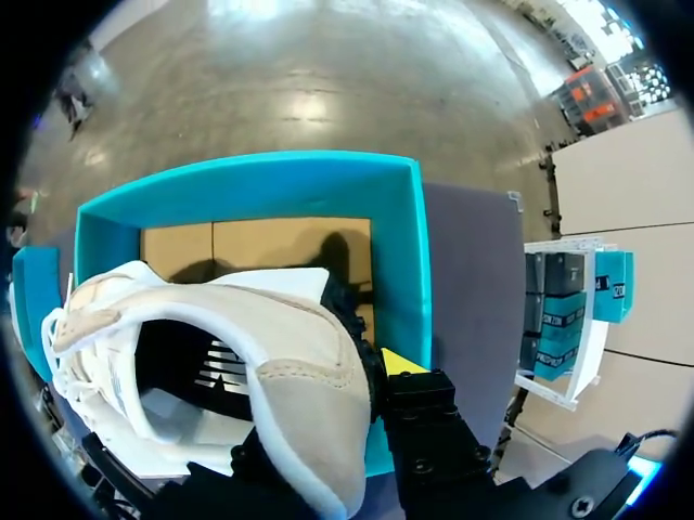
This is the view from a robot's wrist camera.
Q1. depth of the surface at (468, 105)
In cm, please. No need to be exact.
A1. Its depth is about 131 cm.

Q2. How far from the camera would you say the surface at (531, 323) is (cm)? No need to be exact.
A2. 99 cm.

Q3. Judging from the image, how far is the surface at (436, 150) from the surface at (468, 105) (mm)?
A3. I'd say 664 mm.

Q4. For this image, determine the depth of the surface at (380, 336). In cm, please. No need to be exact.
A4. Close to 28 cm.

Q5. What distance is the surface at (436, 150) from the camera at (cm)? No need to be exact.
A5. Around 122 cm.

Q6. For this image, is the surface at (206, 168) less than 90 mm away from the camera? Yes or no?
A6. No.

